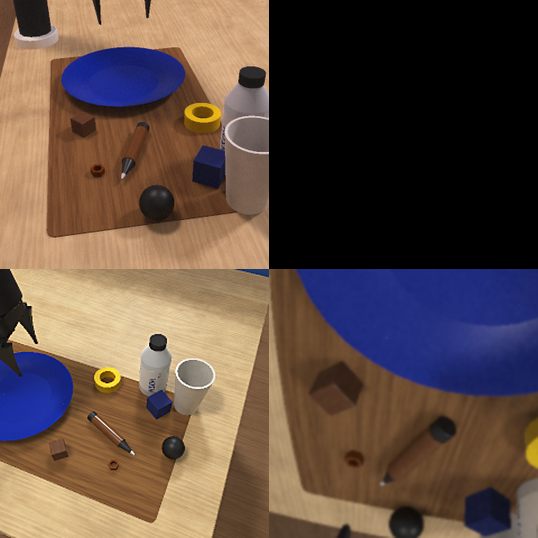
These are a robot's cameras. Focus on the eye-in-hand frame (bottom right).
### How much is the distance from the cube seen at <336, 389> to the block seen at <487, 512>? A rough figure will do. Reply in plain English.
Taking depth into account, the cube seen at <336, 389> and the block seen at <487, 512> are 188 millimeters apart.

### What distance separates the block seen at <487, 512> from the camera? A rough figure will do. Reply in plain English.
Along the camera's viewing axis, the block seen at <487, 512> is 332 millimeters out.

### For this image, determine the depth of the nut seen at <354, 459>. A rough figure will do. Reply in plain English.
The nut seen at <354, 459> lies at roughly 334 millimeters from the camera.

